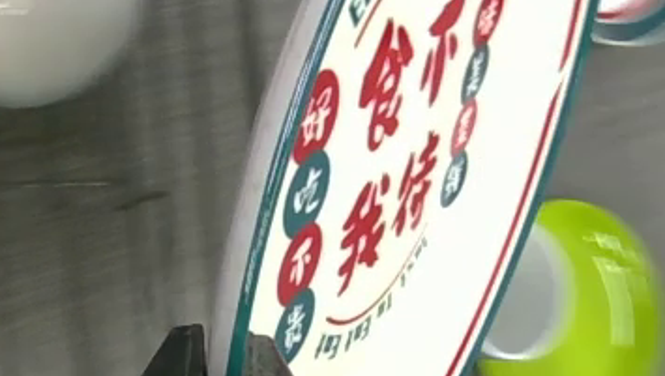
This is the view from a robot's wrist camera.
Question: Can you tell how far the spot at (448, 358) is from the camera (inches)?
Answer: 9.1 in.

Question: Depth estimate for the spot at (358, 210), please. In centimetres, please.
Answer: 17.4 cm.

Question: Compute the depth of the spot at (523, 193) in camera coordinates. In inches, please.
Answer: 9.7 in.

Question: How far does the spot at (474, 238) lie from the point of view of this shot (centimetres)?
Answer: 23.1 cm.

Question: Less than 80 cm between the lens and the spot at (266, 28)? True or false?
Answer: True.

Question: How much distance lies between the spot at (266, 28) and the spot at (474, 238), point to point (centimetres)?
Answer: 25.4 cm.

